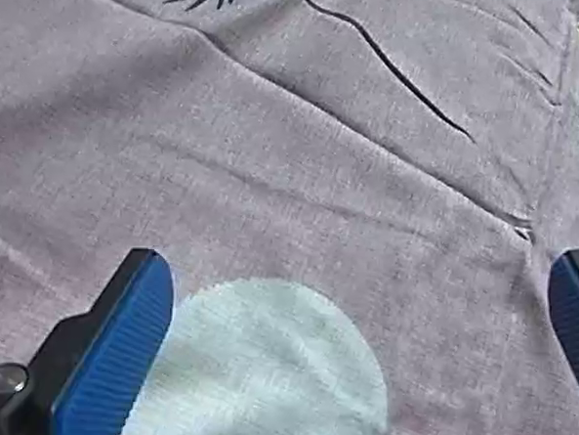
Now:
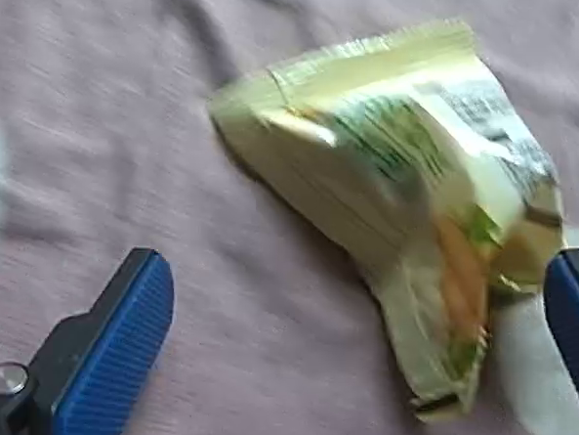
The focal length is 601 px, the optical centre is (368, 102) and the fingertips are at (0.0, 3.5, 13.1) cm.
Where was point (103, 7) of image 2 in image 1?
[466, 285]
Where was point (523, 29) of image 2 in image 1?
out of view
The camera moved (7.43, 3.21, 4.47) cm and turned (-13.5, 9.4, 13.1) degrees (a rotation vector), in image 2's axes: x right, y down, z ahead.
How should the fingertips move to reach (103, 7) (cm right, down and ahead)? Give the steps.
Match in image 1: (466, 285)
Lens distortion: too large to triangulate
Depth by eye ≈ 13.9 cm
Right of the camera ≈ -6.7 cm
Down from the camera ≈ -2.4 cm
From the fingertips = (right, down, depth) - fingertips = (-6.7, -2.4, 13.9) - (0.0, 3.5, 13.1) = (-6.7, -5.9, 0.8) cm
Between the fingers? no
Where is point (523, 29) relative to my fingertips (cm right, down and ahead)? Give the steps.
Match in image 1: out of view, so can't triangulate
Depth by eye ≈ 20.1 cm
Right of the camera ≈ 5.4 cm
Down from the camera ≈ -2.5 cm
From the fingertips = (right, down, depth) - fingertips = (5.4, -2.5, 20.1) - (0.0, 3.5, 13.1) = (5.4, -6.0, 7.0) cm
Between the fingers? no
